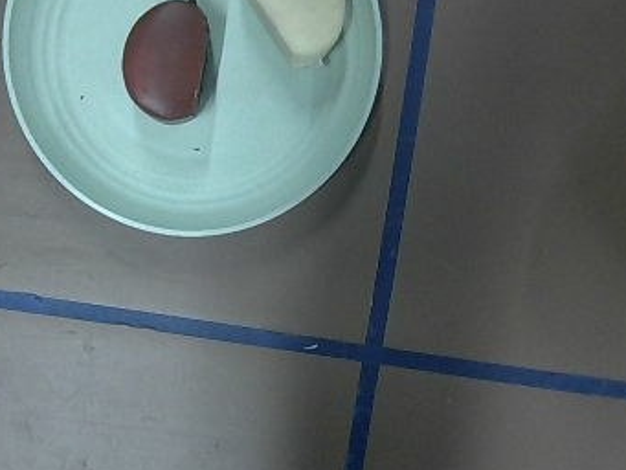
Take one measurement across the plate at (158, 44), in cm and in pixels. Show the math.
Real size ≈ 19.9 cm
Edge pixels: (4, 44), (380, 44)
Size in pixels = 380 - 4 = 376 px
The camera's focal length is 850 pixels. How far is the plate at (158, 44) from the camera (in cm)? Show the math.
Depth = focal length * real size / size in pixels = 850 * 19.9 / 376 = 45.0 cm
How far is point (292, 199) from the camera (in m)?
0.451
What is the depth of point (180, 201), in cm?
46.9
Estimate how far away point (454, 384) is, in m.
0.477
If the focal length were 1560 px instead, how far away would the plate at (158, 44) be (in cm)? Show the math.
Depth = focal length * real size / size in pixels = 1560 * 19.9 / 376 = 82.6 cm
